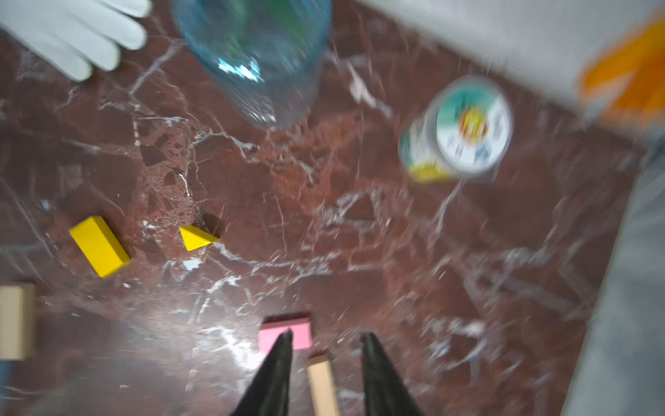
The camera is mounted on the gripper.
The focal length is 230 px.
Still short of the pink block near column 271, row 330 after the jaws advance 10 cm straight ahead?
yes
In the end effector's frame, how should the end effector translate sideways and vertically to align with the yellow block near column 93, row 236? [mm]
It's 267 mm left and 57 mm down.
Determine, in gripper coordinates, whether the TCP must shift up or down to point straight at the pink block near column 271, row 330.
It's down.
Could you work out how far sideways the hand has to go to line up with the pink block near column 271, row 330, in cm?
Should be 7.1 cm left.
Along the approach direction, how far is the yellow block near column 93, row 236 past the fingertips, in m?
Roughly 0.158 m ahead of the tips.
